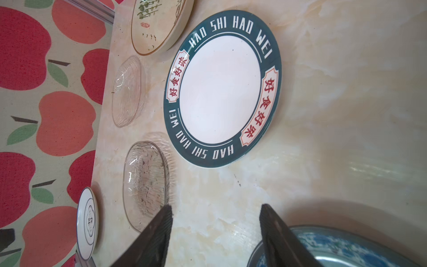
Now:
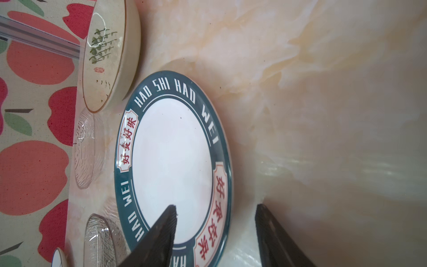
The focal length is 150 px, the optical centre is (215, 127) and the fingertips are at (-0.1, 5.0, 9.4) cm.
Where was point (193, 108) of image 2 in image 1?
[248, 38]
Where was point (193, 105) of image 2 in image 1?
[248, 35]
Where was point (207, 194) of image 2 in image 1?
[255, 97]
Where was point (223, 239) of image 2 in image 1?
[270, 117]
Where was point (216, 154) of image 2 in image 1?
[267, 65]
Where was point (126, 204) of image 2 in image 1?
[174, 126]
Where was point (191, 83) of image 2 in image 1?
[251, 15]
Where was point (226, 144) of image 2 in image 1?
[280, 54]
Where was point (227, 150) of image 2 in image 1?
[279, 56]
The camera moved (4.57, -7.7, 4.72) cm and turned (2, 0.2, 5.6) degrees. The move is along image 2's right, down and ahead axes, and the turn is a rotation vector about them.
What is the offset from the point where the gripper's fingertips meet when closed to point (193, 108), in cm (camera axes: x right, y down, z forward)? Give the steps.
In image 1: (248, 38)
Lens distortion: small, but non-square pixels can throw off triangulation
Estimated depth: about 12.6 cm
Right of the camera = (x - centre x) * depth / focal length = (193 - 215) * 12.6 / 150 = -1.8 cm
Down from the camera = (y - centre y) * depth / focal length = (108 - 127) * 12.6 / 150 = -1.6 cm
From the fingertips = (right, down, depth) - fingertips = (-1.8, -1.6, 12.6) - (-0.1, 5.0, 9.4) = (-1.7, -6.6, 3.2) cm
Between the fingers? no
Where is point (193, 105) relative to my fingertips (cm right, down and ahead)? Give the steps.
In image 1: (248, 35)
Lens distortion: small, but non-square pixels can throw off triangulation
Estimated depth: about 12.5 cm
Right of the camera = (x - centre x) * depth / focal length = (193 - 215) * 12.5 / 150 = -1.8 cm
Down from the camera = (y - centre y) * depth / focal length = (105 - 127) * 12.5 / 150 = -1.8 cm
From the fingertips = (right, down, depth) - fingertips = (-1.8, -1.8, 12.5) - (-0.1, 5.0, 9.4) = (-1.7, -6.8, 3.1) cm
Between the fingers? no
